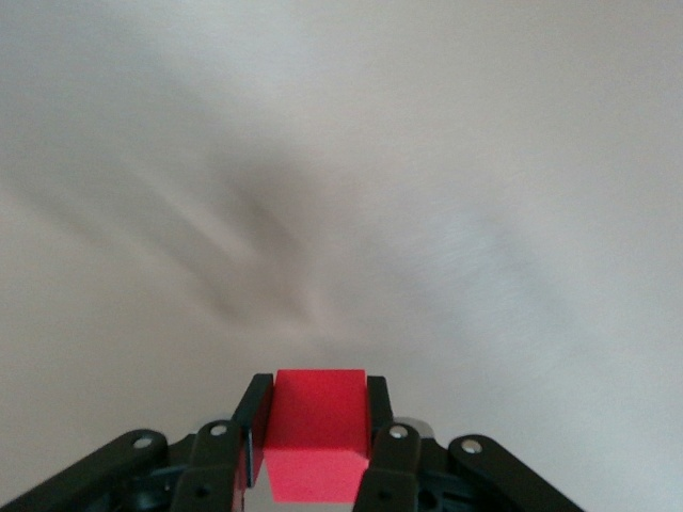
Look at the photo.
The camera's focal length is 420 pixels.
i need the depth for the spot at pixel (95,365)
222 millimeters
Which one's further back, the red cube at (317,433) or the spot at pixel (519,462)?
the red cube at (317,433)
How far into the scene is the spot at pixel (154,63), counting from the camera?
172 millimeters
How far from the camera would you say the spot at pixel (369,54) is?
176 millimeters
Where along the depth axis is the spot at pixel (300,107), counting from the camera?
182 millimeters
